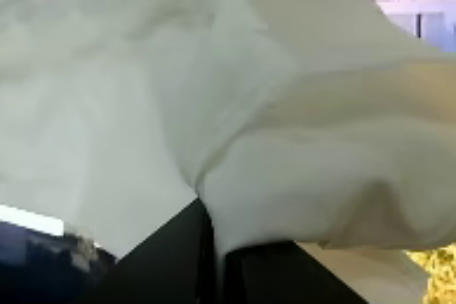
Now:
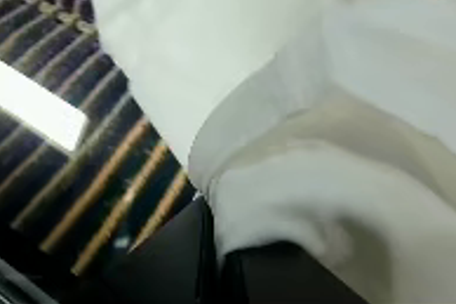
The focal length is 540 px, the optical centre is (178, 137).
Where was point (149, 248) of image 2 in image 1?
on the gripper
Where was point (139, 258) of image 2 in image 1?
on the gripper
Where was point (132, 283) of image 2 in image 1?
on the gripper
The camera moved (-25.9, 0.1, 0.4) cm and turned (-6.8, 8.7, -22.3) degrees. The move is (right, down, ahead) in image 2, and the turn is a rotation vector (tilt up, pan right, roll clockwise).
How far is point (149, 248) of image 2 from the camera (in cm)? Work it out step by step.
Same point in image 1: it moves with the camera, so can't triangulate
Depth by eye ≈ 12.8 cm
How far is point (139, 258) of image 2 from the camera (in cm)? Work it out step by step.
Same point in image 1: it moves with the camera, so can't triangulate
Depth by eye ≈ 12.4 cm
